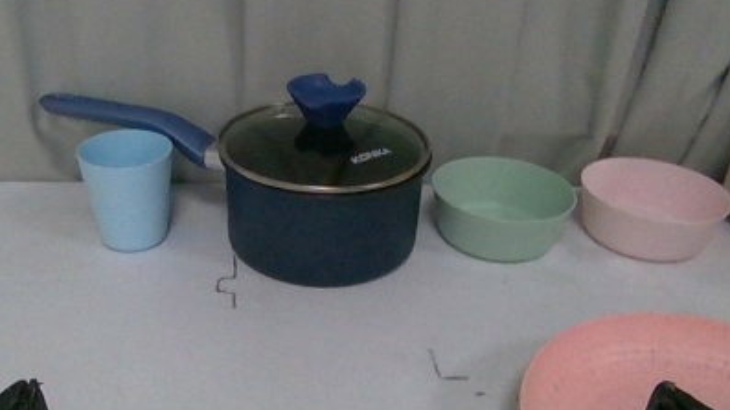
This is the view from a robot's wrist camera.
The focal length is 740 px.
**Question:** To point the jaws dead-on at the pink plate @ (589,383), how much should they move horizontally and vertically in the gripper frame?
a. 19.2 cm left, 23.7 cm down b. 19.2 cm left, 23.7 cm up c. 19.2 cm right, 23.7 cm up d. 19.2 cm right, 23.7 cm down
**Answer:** d

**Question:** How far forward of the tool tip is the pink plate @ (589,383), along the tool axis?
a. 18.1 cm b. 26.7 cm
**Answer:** b

